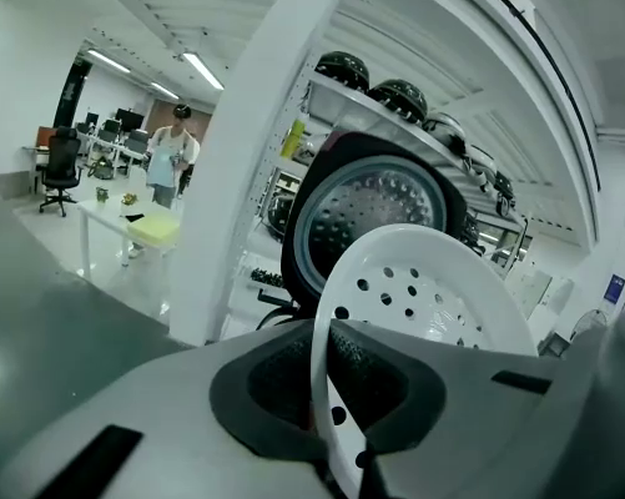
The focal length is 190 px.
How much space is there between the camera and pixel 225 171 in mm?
661

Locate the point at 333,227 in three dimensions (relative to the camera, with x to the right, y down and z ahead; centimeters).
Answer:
(2.9, -3.0, 25.3)

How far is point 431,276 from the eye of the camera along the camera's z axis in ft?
0.531

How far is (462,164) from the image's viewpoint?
32.71 inches

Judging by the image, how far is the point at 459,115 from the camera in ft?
4.529

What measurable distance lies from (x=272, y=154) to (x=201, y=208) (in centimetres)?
38.4

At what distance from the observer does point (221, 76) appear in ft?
8.839

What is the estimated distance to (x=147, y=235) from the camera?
36.46 inches

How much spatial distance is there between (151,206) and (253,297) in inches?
42.85

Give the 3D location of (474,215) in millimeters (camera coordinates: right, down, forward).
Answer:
(1727, -332, 1612)

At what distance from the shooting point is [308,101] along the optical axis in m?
0.965

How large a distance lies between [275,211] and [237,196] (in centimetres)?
38.7

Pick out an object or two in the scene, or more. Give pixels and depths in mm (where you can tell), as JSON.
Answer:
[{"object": "lid", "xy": [376, 205], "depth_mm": 240}, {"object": "tray", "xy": [419, 285]}]

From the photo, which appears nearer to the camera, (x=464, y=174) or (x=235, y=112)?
(x=235, y=112)

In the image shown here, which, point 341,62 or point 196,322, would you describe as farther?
point 196,322

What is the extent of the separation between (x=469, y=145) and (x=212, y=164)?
4.817ft

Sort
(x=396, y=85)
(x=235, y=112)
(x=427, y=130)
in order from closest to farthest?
(x=235, y=112)
(x=396, y=85)
(x=427, y=130)

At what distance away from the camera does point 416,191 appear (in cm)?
23.2
